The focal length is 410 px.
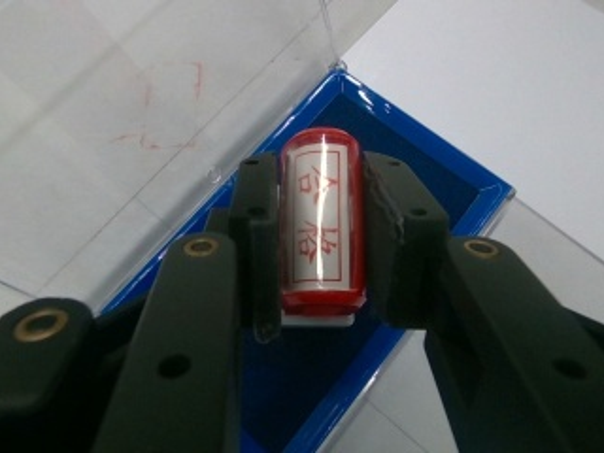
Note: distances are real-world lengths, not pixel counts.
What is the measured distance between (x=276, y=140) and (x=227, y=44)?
6.6 centimetres

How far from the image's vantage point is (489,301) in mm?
66

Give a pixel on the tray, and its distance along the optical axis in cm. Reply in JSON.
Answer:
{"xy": [448, 178], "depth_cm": 15.5}

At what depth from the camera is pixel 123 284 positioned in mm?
141

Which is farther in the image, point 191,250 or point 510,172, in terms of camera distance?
point 510,172

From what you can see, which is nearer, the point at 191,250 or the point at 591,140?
the point at 191,250

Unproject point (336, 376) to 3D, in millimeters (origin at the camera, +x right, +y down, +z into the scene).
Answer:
(11, 49, 134)

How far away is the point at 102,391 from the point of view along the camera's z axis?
0.211 feet

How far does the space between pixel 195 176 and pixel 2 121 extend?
0.299 ft

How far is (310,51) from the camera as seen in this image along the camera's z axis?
0.19 metres

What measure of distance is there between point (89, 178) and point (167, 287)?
0.12m

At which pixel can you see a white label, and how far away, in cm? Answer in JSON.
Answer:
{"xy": [321, 221], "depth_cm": 10.3}

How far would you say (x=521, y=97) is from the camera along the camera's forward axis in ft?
0.59

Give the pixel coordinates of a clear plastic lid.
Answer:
(78, 114)

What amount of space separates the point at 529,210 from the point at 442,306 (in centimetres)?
10.8

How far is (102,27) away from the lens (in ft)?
0.63

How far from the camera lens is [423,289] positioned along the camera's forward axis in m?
0.09

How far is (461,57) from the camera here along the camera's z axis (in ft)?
0.61

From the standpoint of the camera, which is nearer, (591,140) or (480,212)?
(480,212)

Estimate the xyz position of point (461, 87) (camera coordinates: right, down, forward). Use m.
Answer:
(0.070, -0.061, 0.182)
